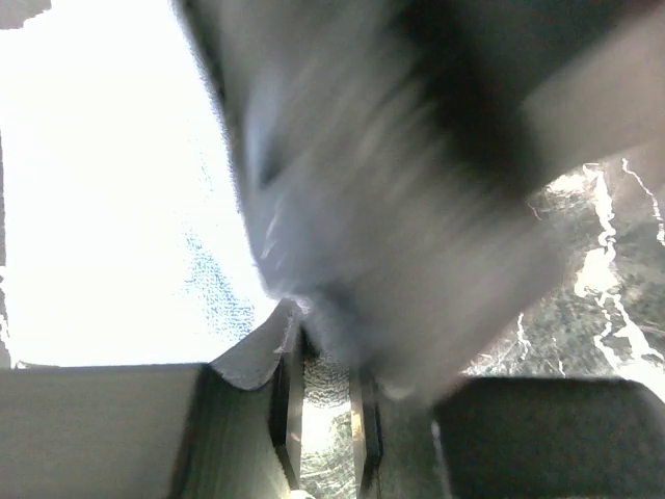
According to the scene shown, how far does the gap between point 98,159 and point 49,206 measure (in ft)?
0.088

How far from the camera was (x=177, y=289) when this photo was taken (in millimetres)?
160

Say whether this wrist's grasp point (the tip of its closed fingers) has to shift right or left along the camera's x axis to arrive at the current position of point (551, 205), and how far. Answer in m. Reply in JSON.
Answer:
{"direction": "right", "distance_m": 0.089}

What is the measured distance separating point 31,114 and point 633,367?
0.868 ft

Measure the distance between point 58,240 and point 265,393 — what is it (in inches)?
5.51

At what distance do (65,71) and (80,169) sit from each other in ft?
0.119

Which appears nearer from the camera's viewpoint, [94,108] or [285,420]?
[285,420]

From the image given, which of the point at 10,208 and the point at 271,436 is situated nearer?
the point at 271,436

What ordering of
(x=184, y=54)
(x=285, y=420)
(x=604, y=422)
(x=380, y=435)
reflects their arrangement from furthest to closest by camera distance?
(x=184, y=54) > (x=285, y=420) > (x=380, y=435) > (x=604, y=422)

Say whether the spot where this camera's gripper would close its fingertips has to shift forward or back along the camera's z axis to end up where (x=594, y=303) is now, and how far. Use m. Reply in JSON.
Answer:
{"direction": "forward", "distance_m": 0.019}

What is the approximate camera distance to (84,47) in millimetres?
149

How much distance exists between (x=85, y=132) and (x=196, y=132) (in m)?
0.043

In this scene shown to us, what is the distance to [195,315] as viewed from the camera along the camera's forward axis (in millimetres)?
162

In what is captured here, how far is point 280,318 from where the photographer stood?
11.6 cm

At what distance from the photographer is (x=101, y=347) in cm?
16.4

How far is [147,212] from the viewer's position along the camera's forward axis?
0.158 m

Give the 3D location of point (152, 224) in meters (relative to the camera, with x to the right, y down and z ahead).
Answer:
(-0.071, -0.012, 0.158)

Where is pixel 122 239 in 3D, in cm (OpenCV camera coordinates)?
(-8.3, -0.5, 15.8)

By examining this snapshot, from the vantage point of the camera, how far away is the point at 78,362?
0.540 ft

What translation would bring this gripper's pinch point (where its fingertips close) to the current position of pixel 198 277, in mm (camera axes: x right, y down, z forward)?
(-51, -10, 10)

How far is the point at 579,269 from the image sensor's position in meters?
0.166

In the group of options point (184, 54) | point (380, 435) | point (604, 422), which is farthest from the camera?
point (184, 54)

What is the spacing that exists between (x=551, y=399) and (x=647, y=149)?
174 millimetres

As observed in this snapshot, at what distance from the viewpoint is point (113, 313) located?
0.162m

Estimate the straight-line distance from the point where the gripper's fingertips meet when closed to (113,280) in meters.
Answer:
0.087

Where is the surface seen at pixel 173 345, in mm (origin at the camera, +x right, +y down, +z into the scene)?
(-65, 37, 163)
